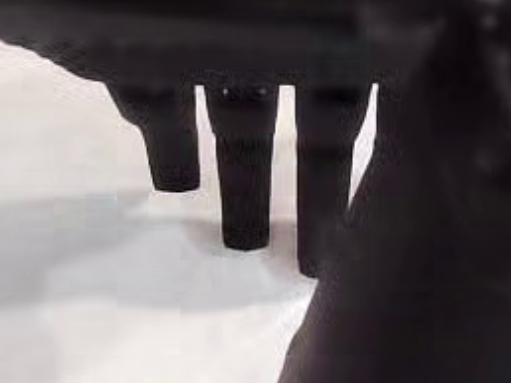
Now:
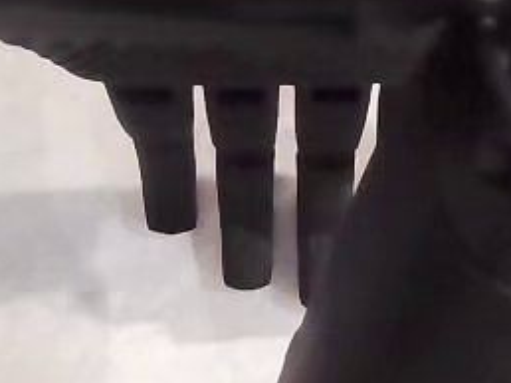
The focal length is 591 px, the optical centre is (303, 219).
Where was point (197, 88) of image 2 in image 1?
on the gripper
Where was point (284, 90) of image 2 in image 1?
on the gripper
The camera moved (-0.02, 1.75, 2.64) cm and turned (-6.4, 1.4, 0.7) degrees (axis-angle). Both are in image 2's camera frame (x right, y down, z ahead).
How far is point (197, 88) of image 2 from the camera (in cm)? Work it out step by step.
Match in image 1: it moves with the camera, so can't triangulate
Depth ≈ 6.0 cm
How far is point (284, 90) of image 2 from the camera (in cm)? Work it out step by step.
Match in image 1: it moves with the camera, so can't triangulate
Depth ≈ 13.7 cm
